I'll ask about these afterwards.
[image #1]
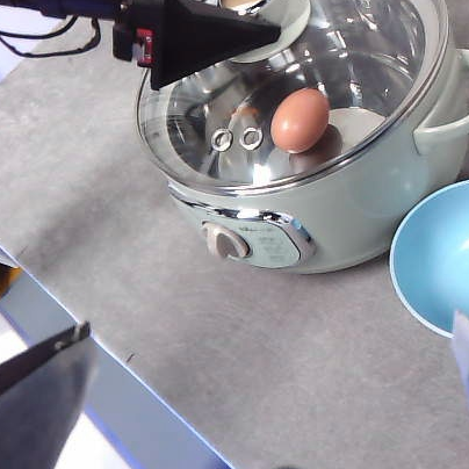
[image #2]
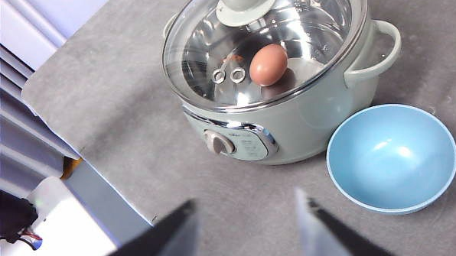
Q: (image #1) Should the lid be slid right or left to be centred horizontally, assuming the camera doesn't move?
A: left
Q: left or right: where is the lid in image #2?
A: right
